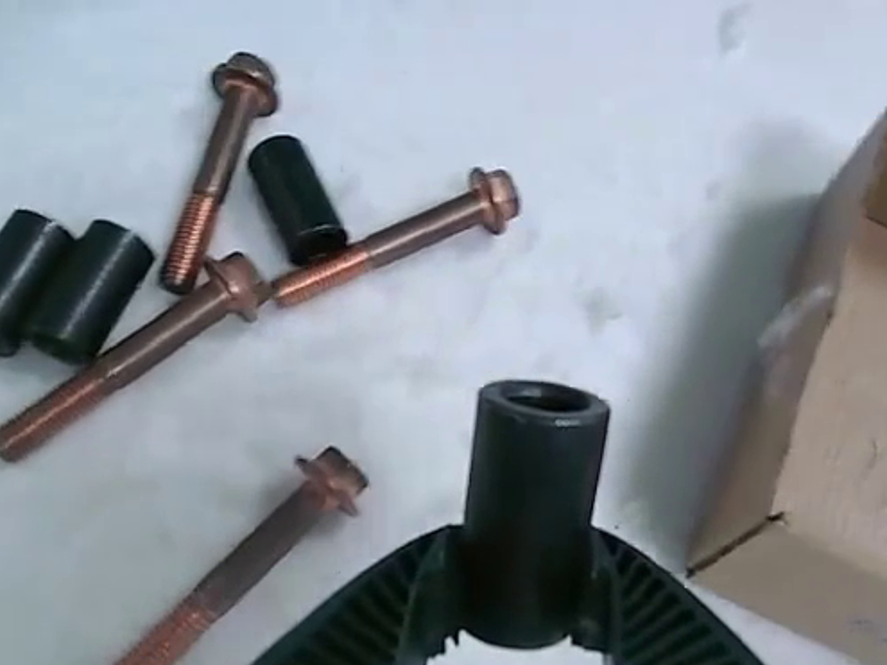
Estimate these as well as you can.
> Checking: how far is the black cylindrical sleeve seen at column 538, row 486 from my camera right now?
11.1 cm
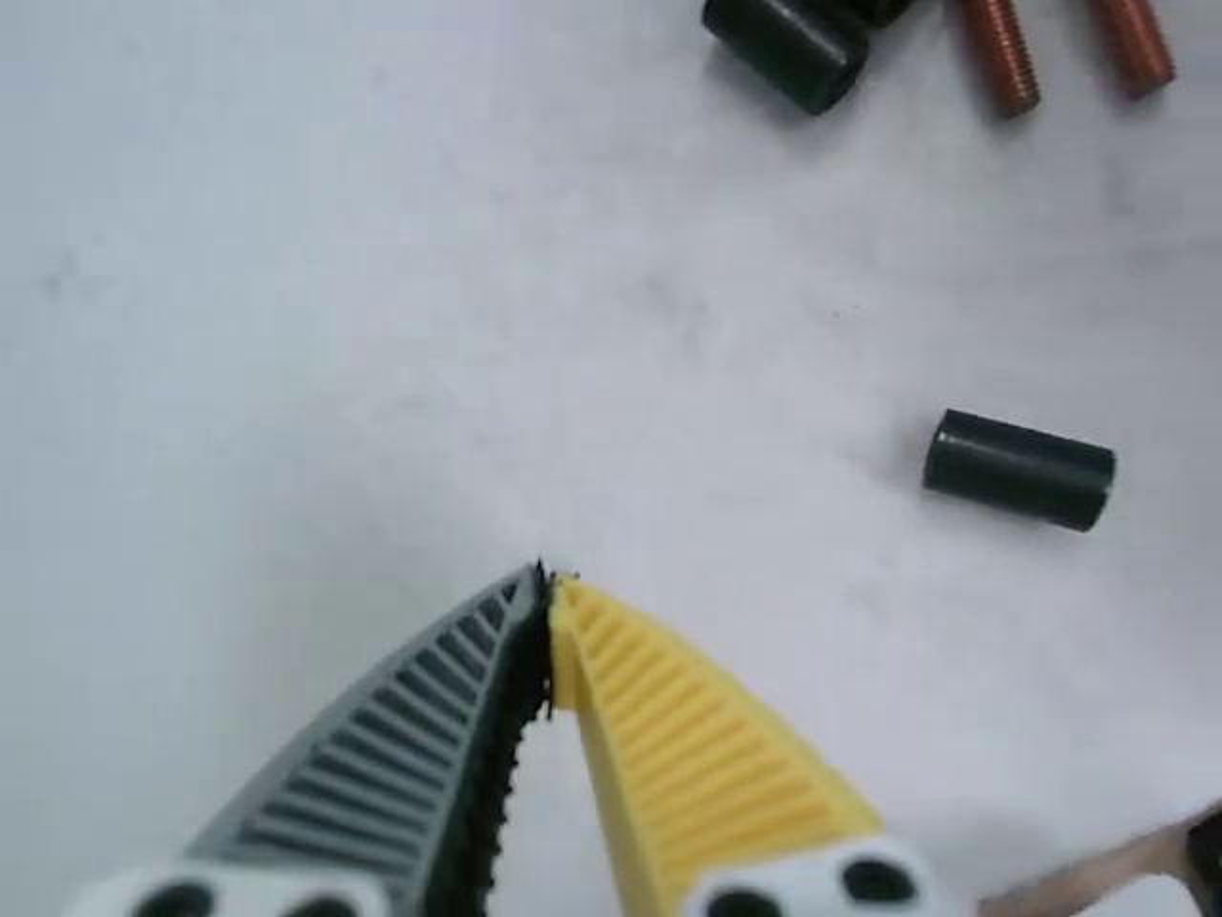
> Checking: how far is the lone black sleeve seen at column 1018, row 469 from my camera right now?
17.3 cm
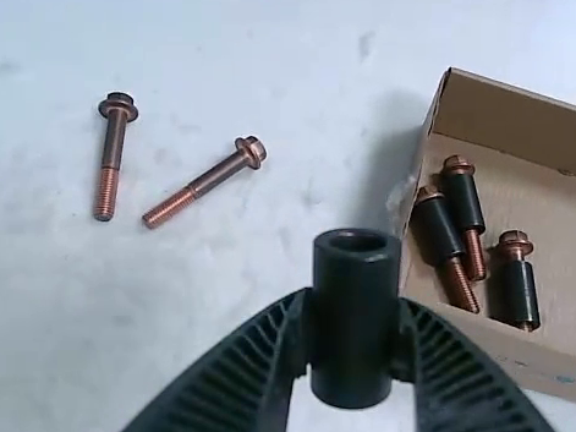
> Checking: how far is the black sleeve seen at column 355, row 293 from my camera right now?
12.2 cm
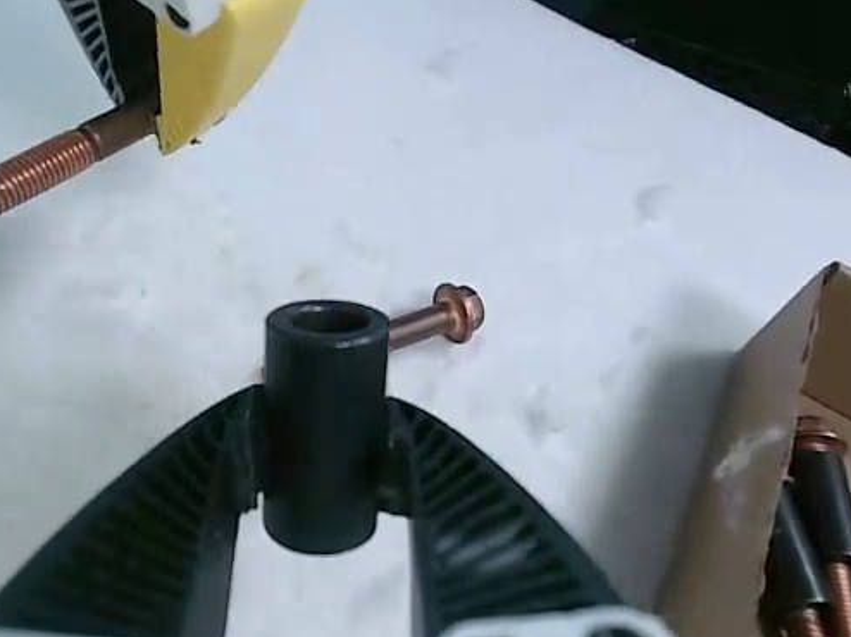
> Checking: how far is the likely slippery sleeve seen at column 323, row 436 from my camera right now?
12.9 cm
